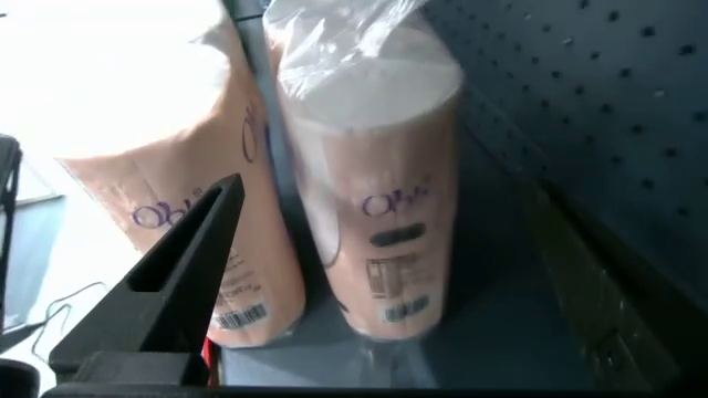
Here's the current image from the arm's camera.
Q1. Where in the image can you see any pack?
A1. x=371, y=122

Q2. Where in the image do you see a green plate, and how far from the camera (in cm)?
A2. Can't see any green plate

